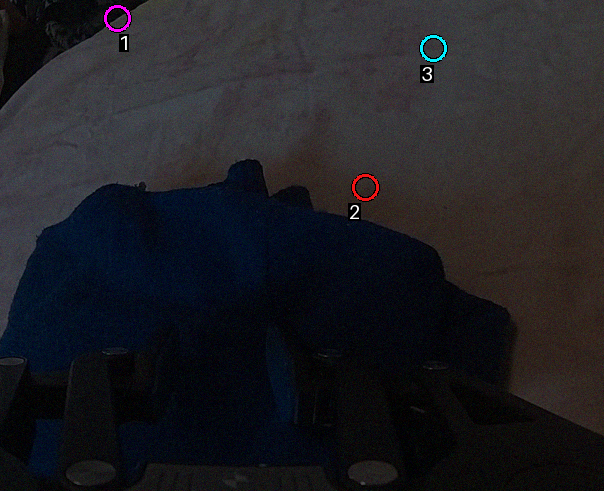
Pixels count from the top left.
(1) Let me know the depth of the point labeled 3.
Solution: Roughly 213mm.
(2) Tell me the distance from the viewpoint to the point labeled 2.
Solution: 189mm or so.
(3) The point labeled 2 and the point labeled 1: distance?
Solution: Estimated: 475mm.
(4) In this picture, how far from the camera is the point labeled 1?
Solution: It's roughly 507mm from the lens.
